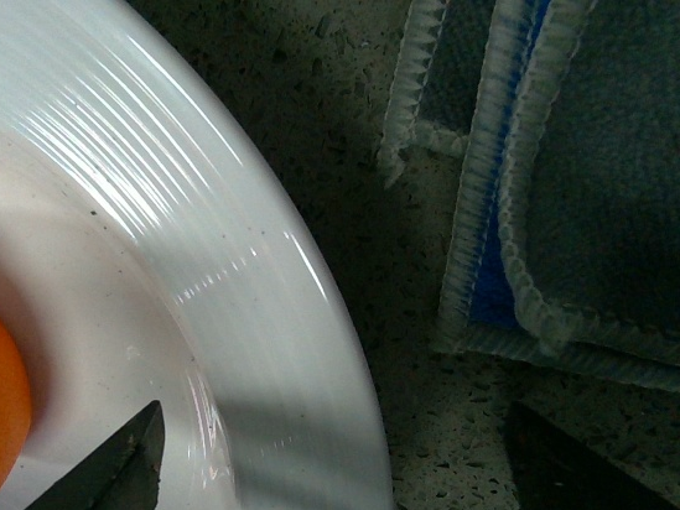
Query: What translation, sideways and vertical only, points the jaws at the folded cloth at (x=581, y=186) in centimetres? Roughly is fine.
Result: 4 right, 5 up
